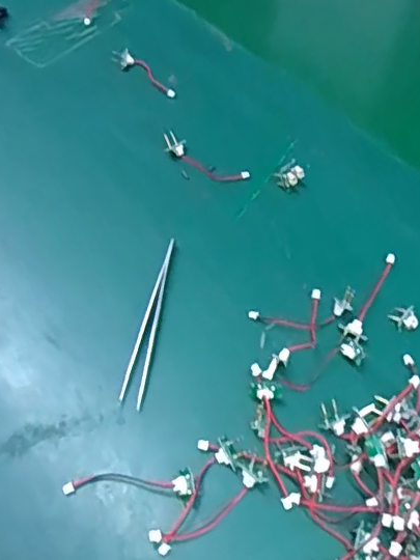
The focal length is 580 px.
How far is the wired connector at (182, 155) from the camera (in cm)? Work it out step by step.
Opposite edges: (162, 134), (248, 179)
True span across the line of sight: about 6.5 cm
Span in pixels = sqrt((248 - 162)^2 + (179 - 134)^2) = 97 px
Distance = focal length * true span / span in pixels = 580 * 6.5 / 97 = 38.9 cm
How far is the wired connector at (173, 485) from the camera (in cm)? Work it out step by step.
Opposite edges: (63, 485), (195, 484)
True span across the line of sight: about 6.1 cm
Span in pixels = sqrt((195 - 63)^2 + (485 - 484)^2) = 132 px
Distance = focal length * true span / span in pixels = 580 * 6.1 / 132 = 26.8 cm
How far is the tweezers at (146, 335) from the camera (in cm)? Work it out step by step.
Opposite edges: (175, 242), (135, 404)
True span across the line of sight: about 9.2 cm
Span in pixels = sqrt((175 - 135)^2 + (404 - 242)^2) = 167 px
Distance = focal length * true span / span in pixels = 580 * 9.2 / 167 = 32.0 cm
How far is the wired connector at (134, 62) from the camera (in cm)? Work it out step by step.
Opposite edges: (115, 52), (175, 97)
True span across the line of sight: about 5.5 cm
Span in pixels = sqrt((175 - 115)^2 + (97 - 52)^2) = 75 px
Distance = focal length * true span / span in pixels = 580 * 5.5 / 75 = 42.5 cm
